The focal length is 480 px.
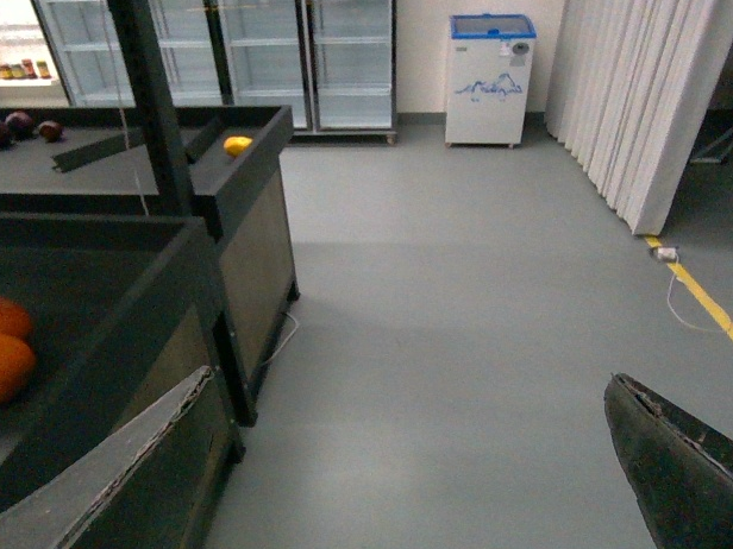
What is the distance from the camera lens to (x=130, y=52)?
790 mm

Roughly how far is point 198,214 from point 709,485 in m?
0.993

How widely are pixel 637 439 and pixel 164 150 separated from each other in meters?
0.929

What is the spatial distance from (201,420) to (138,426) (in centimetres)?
1.3

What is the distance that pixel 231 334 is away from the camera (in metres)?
1.083

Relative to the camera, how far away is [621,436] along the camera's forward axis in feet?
0.306

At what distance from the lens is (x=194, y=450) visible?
0.089 meters

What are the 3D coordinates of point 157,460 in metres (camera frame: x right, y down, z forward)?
(-0.034, 0.030, 0.076)

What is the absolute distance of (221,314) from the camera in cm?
104.5

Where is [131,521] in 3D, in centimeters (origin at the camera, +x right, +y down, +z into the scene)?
(-3.6, 3.7, 7.1)

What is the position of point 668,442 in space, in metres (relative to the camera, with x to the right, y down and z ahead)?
(0.052, 0.029, 0.080)

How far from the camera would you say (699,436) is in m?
0.076

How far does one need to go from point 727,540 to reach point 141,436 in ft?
0.302

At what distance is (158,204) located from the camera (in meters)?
0.947

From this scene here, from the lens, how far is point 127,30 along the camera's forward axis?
773 mm

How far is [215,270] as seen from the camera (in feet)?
3.281
